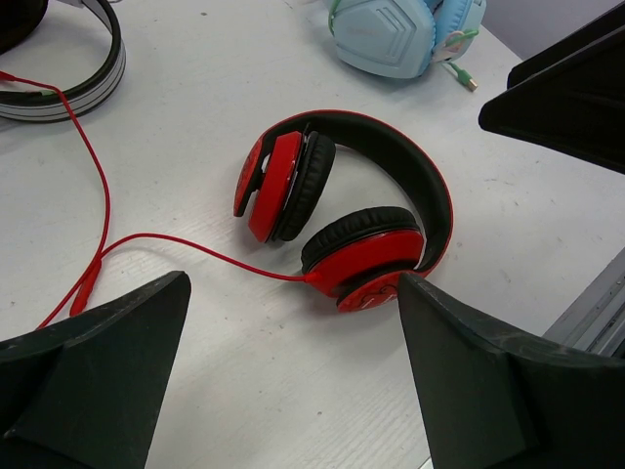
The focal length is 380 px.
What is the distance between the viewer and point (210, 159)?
342 millimetres

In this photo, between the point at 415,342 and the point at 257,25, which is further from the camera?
the point at 257,25

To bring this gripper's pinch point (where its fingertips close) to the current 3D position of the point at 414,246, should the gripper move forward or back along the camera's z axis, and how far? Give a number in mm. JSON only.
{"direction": "forward", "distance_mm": 105}

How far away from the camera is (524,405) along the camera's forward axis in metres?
0.06

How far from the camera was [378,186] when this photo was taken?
37.2cm

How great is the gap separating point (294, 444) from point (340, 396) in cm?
4.5

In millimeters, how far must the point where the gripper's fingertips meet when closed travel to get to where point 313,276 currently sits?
106

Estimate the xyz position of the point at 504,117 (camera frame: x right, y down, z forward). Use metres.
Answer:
(0.093, -0.056, 0.177)

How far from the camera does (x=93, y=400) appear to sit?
8.5cm

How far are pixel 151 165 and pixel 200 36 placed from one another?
0.597 ft

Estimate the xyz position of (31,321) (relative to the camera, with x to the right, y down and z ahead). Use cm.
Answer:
(-18.0, 5.5, 24.9)

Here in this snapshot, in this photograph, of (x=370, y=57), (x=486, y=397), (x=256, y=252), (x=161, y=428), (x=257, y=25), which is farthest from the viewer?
(x=257, y=25)

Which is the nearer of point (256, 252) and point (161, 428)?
point (161, 428)

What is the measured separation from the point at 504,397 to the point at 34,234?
12.28 inches

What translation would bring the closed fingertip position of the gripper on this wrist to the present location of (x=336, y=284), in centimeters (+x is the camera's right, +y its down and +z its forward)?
(2.6, 1.4, 10.5)

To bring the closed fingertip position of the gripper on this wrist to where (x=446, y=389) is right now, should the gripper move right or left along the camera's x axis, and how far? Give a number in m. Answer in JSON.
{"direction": "right", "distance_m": 0.042}

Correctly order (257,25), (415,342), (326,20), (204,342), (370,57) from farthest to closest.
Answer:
(326,20) → (257,25) → (370,57) → (204,342) → (415,342)

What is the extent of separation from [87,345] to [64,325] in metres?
0.01

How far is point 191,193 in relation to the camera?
0.32 meters

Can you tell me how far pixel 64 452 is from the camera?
0.08 m

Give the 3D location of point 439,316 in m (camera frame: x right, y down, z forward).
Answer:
(0.036, 0.021, 0.101)

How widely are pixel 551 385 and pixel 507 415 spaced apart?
16mm

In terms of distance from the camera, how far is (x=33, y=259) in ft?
0.88

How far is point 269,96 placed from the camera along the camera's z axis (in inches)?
15.56

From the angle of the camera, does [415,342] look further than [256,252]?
No

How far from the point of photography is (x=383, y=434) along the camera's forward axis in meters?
0.27

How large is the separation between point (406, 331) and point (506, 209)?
321 millimetres
